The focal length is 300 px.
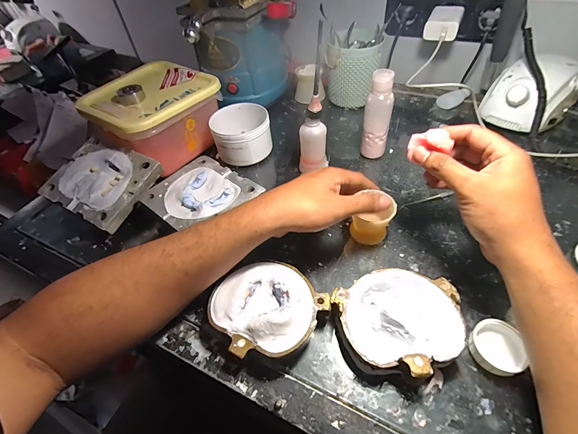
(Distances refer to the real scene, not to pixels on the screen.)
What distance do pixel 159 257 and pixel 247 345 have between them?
114 millimetres

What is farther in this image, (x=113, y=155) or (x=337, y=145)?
(x=337, y=145)

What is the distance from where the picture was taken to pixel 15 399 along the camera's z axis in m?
0.214

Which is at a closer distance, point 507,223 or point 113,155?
point 507,223

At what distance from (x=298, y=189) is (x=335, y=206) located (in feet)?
0.133

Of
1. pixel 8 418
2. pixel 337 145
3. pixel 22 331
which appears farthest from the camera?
pixel 337 145

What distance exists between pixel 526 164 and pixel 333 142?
30.1 centimetres

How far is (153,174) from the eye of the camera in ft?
1.368

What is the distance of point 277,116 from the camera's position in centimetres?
57.8

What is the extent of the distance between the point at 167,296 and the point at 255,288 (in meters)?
0.085

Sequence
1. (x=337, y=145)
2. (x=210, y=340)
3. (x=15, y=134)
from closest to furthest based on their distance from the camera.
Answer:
(x=210, y=340)
(x=337, y=145)
(x=15, y=134)

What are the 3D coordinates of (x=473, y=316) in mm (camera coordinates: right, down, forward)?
(184, 99, 303)

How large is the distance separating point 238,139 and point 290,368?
1.022 feet

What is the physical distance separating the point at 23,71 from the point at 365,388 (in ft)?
3.733

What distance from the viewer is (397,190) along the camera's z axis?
0.430 metres

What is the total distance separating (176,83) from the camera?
1.624 ft

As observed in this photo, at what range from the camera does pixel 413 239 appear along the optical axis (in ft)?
1.214

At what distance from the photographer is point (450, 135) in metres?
0.295

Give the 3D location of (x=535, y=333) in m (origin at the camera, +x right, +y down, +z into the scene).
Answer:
(0.183, 0.087, 0.226)

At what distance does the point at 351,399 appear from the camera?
26.5cm

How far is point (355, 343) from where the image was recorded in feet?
0.871

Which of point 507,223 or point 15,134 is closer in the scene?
point 507,223

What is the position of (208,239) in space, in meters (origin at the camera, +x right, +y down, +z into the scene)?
(-0.073, 0.020, 0.276)
